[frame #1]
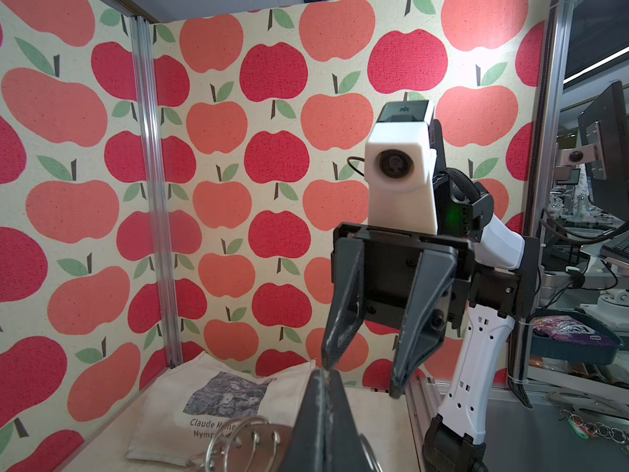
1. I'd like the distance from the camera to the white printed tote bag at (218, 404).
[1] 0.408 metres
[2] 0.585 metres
2
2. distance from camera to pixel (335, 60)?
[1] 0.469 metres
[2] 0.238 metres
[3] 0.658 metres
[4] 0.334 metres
3
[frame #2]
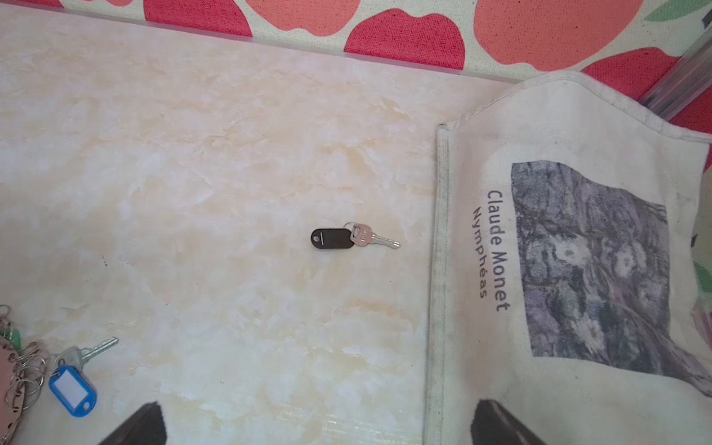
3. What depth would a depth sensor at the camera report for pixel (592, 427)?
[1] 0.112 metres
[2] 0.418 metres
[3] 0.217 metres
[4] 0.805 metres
3
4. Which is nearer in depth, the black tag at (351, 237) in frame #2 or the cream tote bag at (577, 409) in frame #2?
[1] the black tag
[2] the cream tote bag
2
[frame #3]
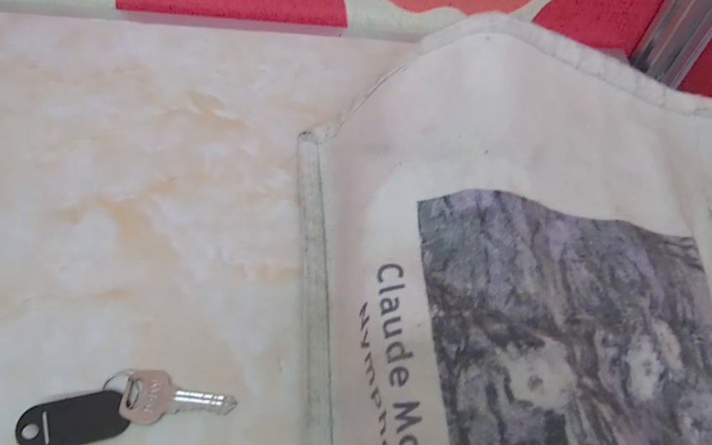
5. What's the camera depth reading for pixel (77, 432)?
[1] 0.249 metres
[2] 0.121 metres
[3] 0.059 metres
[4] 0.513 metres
1
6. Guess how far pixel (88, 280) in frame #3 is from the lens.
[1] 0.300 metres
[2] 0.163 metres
1
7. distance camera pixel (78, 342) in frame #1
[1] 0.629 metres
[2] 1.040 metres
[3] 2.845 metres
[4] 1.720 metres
1
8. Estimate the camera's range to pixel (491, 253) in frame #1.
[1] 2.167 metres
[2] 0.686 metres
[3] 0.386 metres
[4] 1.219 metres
3
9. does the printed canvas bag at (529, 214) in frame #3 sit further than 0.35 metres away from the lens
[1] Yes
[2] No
2
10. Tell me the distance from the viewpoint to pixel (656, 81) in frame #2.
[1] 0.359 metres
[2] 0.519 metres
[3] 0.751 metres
2
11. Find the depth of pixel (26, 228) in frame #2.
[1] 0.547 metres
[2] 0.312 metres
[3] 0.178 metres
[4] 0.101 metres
2
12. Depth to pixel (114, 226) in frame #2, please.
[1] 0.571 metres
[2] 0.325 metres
2
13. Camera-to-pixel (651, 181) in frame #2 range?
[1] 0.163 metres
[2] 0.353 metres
2
